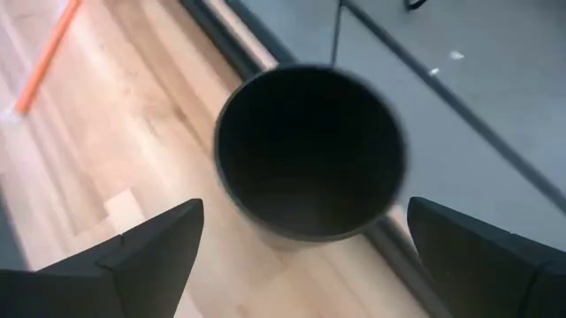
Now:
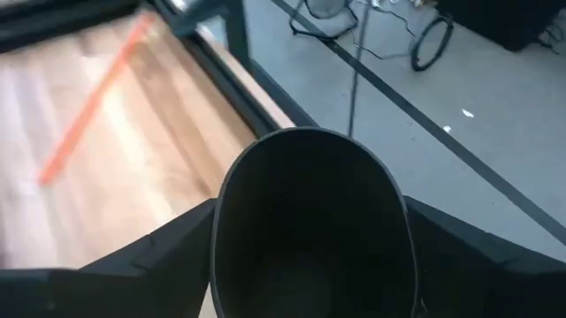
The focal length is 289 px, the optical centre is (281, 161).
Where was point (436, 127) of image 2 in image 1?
[424, 68]
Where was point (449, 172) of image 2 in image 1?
[431, 114]
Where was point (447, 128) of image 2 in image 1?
[435, 70]
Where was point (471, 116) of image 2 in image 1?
[461, 56]
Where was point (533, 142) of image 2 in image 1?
[515, 85]
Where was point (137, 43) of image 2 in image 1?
out of view
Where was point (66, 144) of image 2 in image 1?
[40, 73]
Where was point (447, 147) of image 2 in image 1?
[431, 89]
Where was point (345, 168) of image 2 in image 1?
moved
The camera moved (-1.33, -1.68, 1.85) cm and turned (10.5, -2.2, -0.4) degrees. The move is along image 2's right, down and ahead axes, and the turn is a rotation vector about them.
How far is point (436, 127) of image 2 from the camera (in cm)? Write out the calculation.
In image 1: (424, 68)
Lens distortion: small
Without the rotation = (424, 68) rotated by (-10.5, 2.2, 0.4) degrees = (432, 124)
Shift in x = 432 - 436 = -4 px, too small to triangulate
Depth by eye ≈ 132.2 cm
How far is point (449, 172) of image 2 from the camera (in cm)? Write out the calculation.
In image 1: (431, 114)
Lens distortion: small
Without the rotation = (431, 114) rotated by (-10.5, 2.2, 0.4) degrees = (444, 168)
Shift in x = 444 - 449 = -5 px, too small to triangulate
Depth by eye ≈ 119.1 cm
